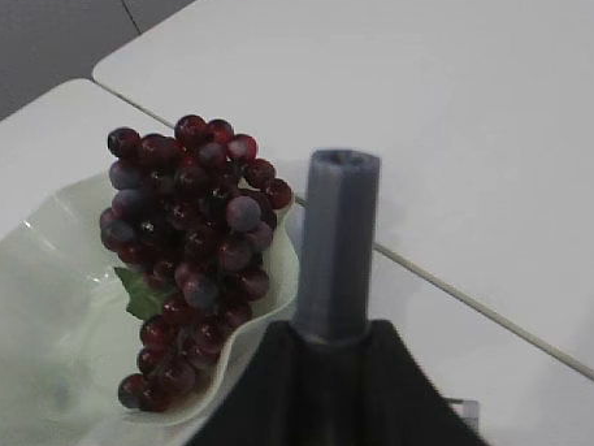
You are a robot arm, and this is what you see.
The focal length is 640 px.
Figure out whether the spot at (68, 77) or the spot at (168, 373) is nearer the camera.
The spot at (168, 373).
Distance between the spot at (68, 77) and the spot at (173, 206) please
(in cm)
Approx. 88.3 centimeters.
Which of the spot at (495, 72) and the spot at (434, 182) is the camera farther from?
The spot at (495, 72).
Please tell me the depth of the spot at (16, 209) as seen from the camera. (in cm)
Approx. 56.6 centimeters.
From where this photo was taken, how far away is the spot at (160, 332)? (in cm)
Approx. 34.7 centimeters.
